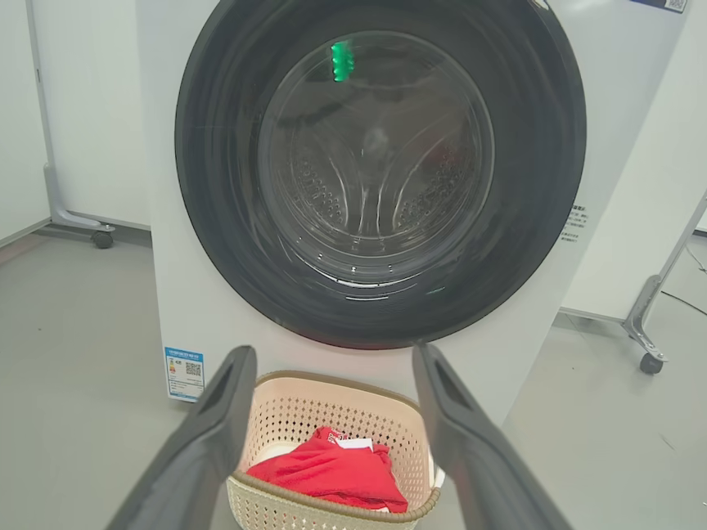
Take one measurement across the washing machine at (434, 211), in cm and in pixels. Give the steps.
True span ≈ 58.1 cm
Edge pixels: (151, 211), (604, 211)
Span in pixels = 604 - 151 = 453 px
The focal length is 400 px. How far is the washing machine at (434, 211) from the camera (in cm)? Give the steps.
Depth = focal length · true span / span in pixels = 400 · 58.1 / 453 = 51.3 cm
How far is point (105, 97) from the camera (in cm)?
102.0
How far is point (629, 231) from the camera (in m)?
1.04
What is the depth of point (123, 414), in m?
0.68
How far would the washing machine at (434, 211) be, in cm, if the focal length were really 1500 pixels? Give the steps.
Depth = focal length · true span / span in pixels = 1500 · 58.1 / 453 = 192.4 cm
